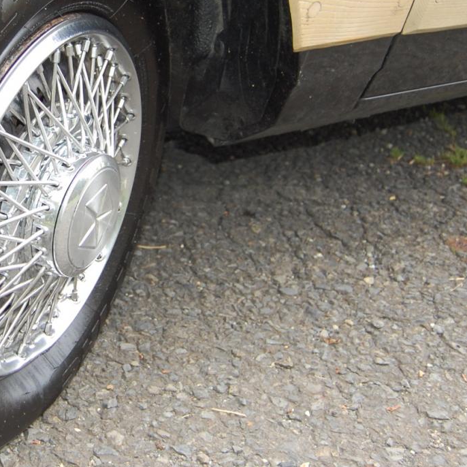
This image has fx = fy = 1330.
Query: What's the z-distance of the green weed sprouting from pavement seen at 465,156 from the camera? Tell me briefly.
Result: It's roughly 208cm from the lens.
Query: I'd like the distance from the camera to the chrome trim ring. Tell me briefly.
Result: About 133cm from the camera.
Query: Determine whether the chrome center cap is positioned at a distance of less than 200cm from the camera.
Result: Yes
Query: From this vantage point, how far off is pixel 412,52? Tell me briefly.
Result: 149cm or so.
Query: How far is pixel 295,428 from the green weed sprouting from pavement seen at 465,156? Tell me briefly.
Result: Looks like 79cm.
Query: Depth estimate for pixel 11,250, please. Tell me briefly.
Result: Estimated at 131cm.
